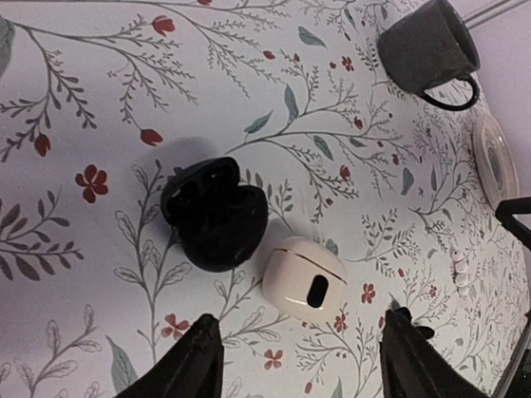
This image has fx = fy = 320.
[request] Find the left/right offset of the grey mug at [427, 42] relative to the tips of the gripper.
[reply] 12 cm to the right.
